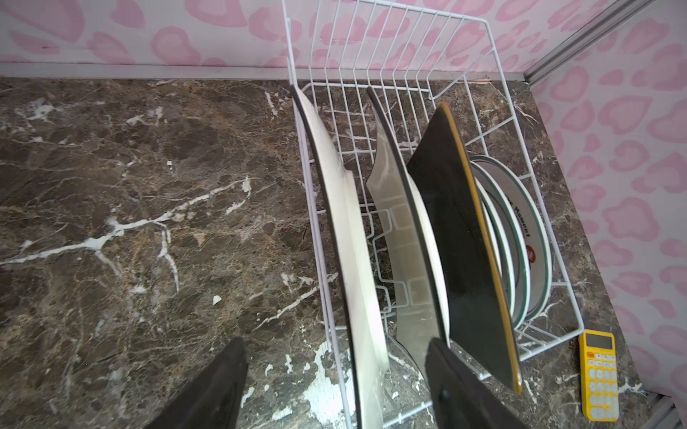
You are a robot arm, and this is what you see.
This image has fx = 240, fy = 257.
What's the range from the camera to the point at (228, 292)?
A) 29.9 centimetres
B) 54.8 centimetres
A
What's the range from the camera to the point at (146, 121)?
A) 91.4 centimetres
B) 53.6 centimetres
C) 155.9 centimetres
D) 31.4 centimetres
D
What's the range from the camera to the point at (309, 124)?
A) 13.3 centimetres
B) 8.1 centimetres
A
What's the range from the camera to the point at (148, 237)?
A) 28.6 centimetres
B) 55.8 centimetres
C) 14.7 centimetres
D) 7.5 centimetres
A
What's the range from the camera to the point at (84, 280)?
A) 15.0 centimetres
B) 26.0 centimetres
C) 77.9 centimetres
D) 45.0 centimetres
B
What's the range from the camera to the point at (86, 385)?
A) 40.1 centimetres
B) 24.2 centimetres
B
